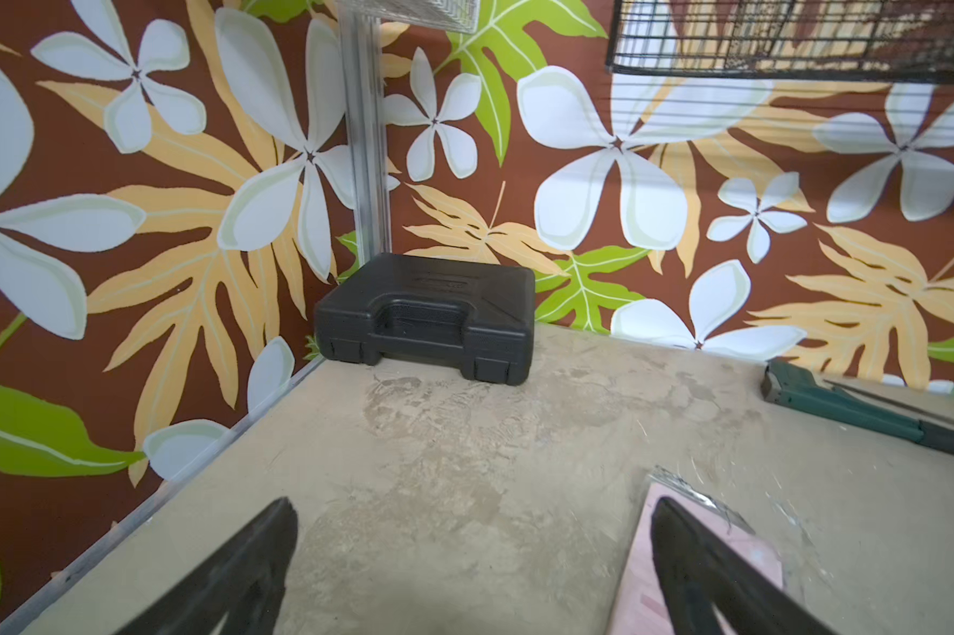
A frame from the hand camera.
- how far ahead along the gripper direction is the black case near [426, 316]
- About 28 centimeters along the axis.
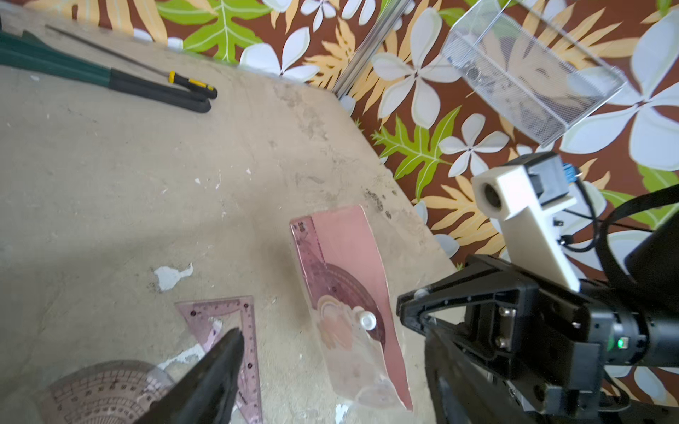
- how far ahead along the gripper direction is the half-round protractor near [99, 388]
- About 3 centimeters along the axis.
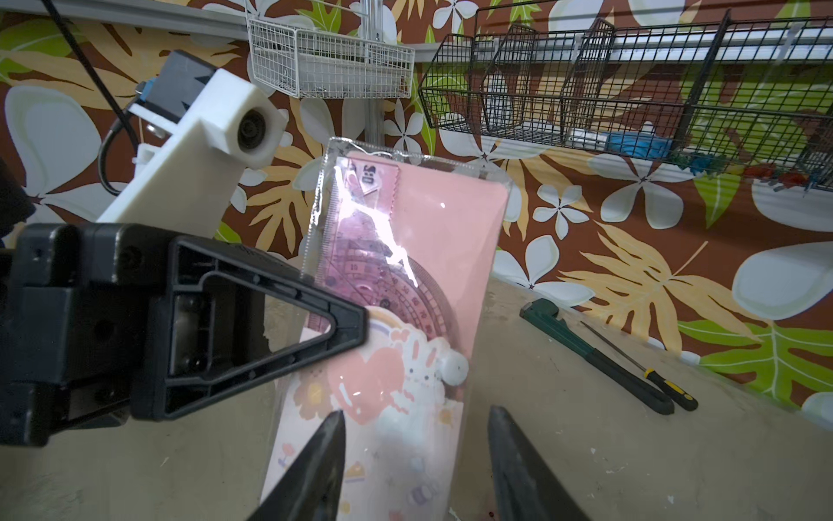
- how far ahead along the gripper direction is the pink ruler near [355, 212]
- About 6 centimeters along the axis.
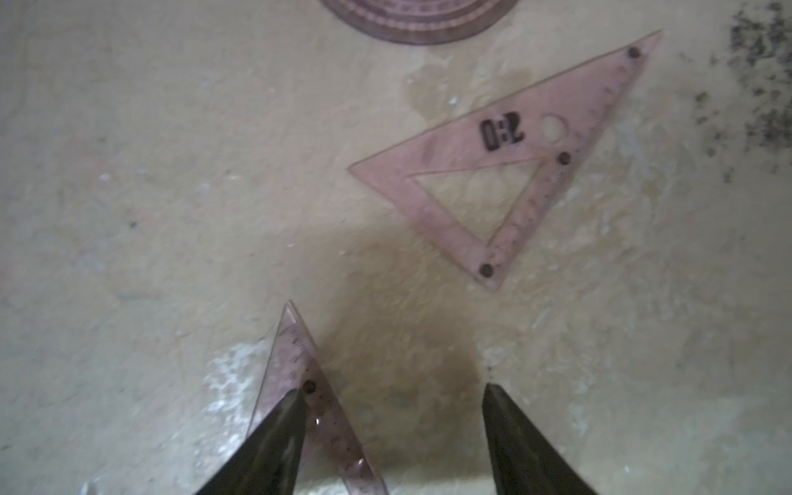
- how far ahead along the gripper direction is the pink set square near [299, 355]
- About 1 centimeter along the axis.
